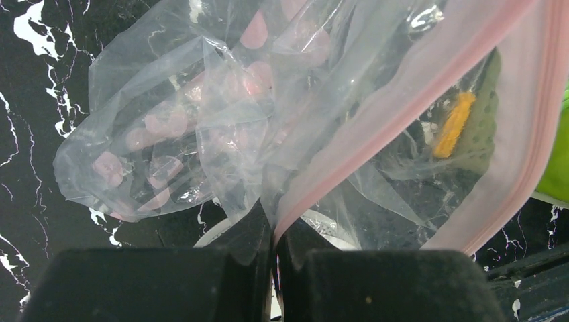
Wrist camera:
Q1. Work out how far the spot at pixel (164,58) is from the camera's viewpoint. Tell me briefly.
A1. Approximately 24.0 centimeters.

Q2. Range to the spot at pixel (131,132)? Tell me briefly.
A2. Depth: 24.4 centimeters.

Q3. So how far away from us is the spot at pixel (338,207) in this picture? Answer in a sentence.
A3. I'd estimate 28.0 centimeters.

Q4. Tell me how far into the scene the spot at pixel (34,118) sits, measured from the camera. Answer in a sentence.
A4. I'd say 23.6 centimeters.

Q5. Estimate the distance between the camera and the spot at pixel (291,19). Tell me briefly.
A5. 24.3 centimeters, roughly.

Q6. Do you think the spot at pixel (394,213) or the spot at pixel (220,91) is closer to the camera? Tell me briefly.
A6. Going with the spot at pixel (220,91).

